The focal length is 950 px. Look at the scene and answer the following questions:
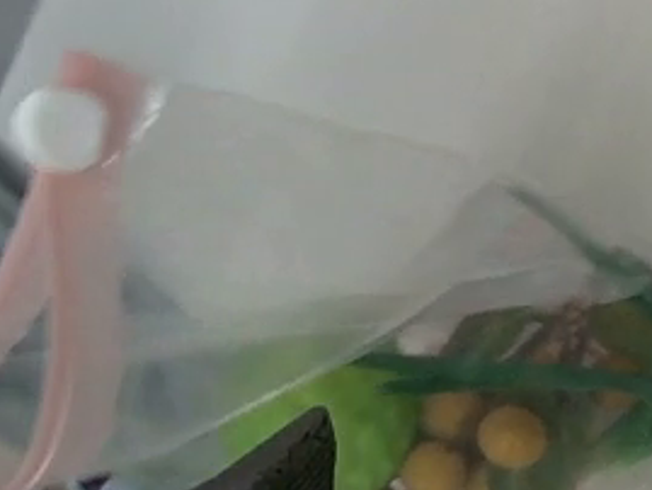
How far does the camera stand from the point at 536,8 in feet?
1.658

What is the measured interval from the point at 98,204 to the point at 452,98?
35.0cm

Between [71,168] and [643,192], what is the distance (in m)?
0.322

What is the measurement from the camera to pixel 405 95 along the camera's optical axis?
21.70 inches

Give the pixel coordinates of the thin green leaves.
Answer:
(568,374)

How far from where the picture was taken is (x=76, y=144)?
20.5cm

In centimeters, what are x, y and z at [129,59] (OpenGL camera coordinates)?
(-14.0, 13.3, -70.4)

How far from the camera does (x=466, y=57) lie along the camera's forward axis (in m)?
0.529

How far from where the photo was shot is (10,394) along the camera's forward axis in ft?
0.794

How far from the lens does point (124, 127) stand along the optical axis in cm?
21.0

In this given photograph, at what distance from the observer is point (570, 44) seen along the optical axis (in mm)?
489

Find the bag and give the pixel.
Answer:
[321, 221]

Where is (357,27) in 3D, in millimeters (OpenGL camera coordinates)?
(20, 134, -581)

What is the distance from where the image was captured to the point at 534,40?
1.651ft
